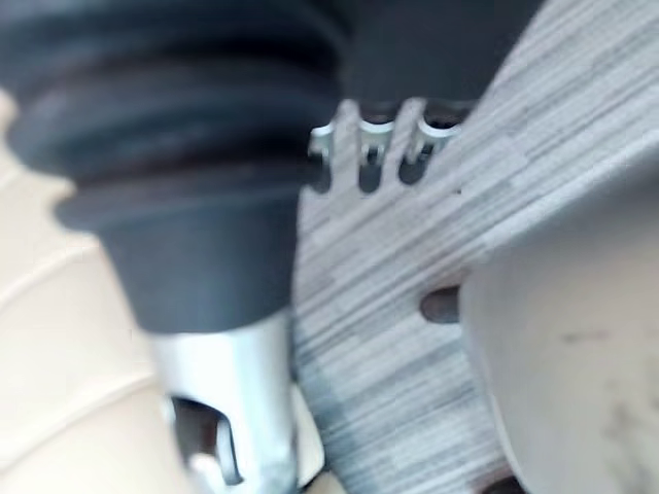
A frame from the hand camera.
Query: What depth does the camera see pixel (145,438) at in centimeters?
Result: 31.9
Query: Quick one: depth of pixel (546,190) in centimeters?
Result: 53.1
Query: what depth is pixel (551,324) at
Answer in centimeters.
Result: 12.9
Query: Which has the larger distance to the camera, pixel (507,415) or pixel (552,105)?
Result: pixel (552,105)
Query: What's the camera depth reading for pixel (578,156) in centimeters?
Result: 52.1
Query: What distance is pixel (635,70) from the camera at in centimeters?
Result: 50.5
